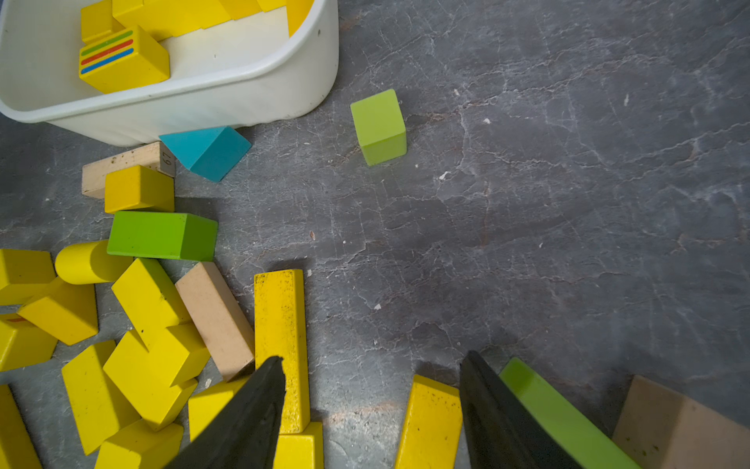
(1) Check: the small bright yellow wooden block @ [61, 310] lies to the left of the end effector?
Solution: Yes
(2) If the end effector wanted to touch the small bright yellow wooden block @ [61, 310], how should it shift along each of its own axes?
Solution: Left by 8.8 inches, down by 1.8 inches, forward by 3.1 inches
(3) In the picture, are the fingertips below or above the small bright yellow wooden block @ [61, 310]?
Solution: Below
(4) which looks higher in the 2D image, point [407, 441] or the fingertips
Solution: The fingertips
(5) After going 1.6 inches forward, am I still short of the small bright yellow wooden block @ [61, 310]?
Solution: Yes
